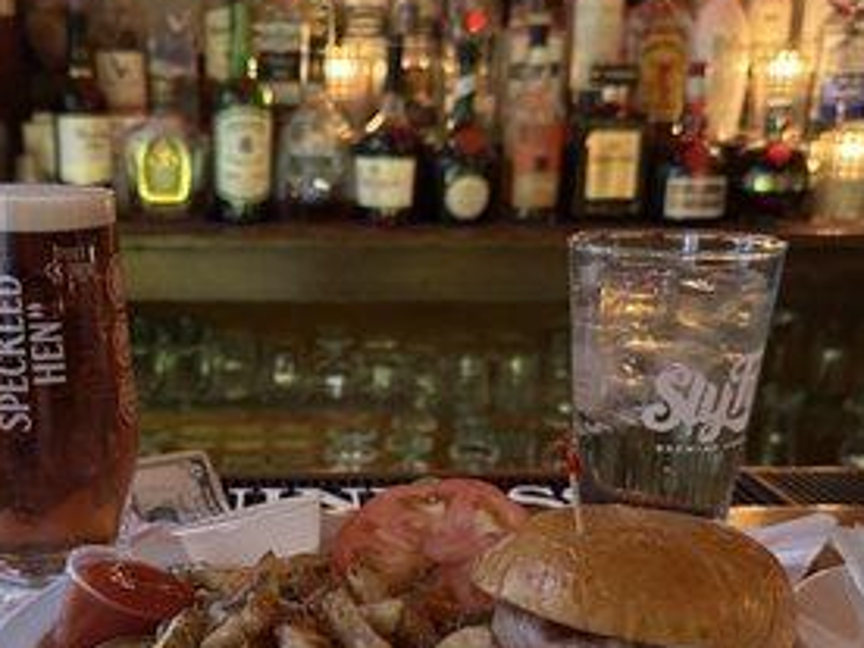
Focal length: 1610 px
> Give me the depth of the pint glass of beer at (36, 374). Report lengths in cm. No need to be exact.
Estimated at 70 cm.
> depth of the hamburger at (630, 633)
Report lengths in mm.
Somewhere near 531 mm.
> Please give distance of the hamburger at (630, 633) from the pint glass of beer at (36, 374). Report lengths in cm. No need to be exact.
About 30 cm apart.
